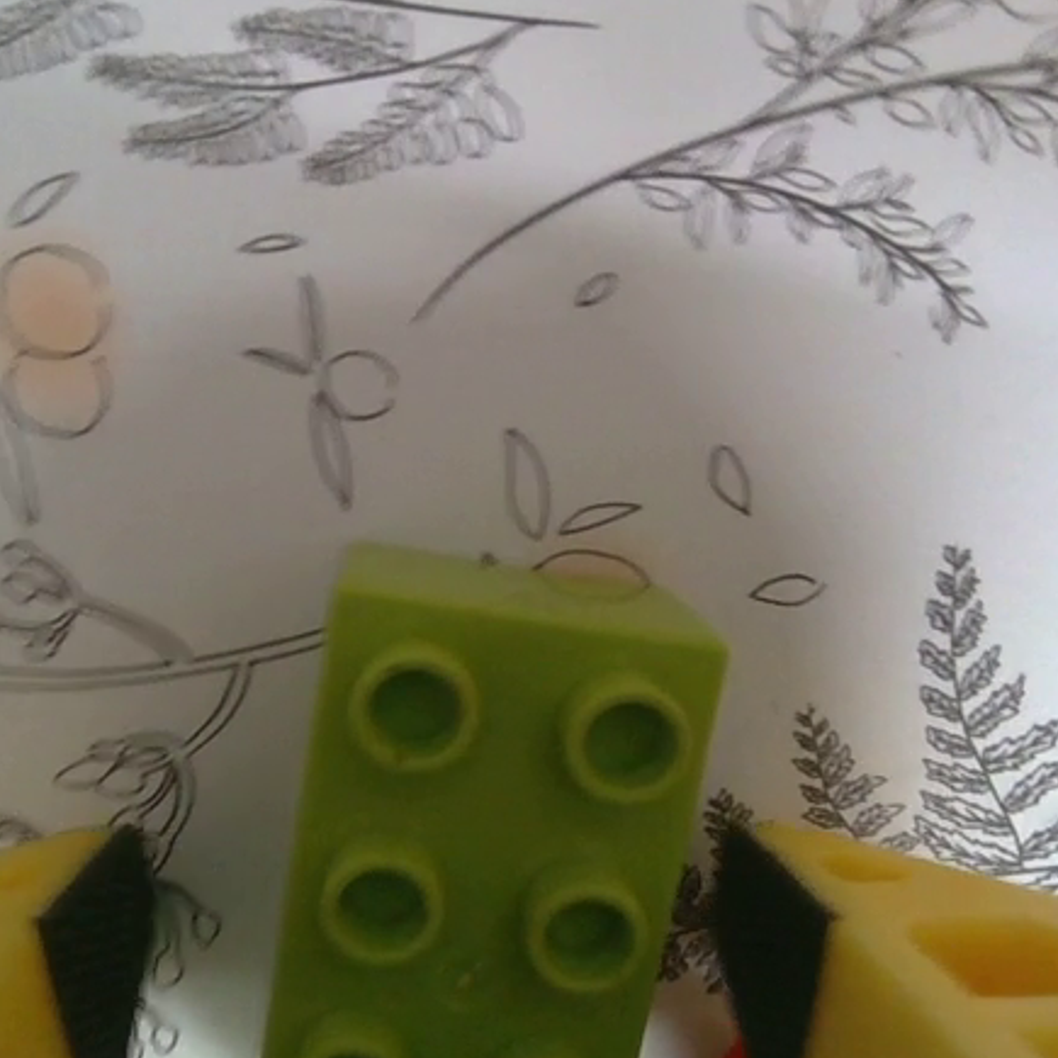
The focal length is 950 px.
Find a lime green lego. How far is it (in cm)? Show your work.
Pixel: (490, 837)
Edge pixels: (298, 820), (678, 880)
Size in the image = √((678 - 298)² + (880 - 820)²) = 385 px
Actual size ≈ 3.1 cm
Distance from the camera = focal length · actual size / size in the image = 950 · 3.1 / 385 = 7.6 cm
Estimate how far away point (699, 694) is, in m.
0.073
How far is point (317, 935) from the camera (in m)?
0.077
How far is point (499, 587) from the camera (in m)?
0.082
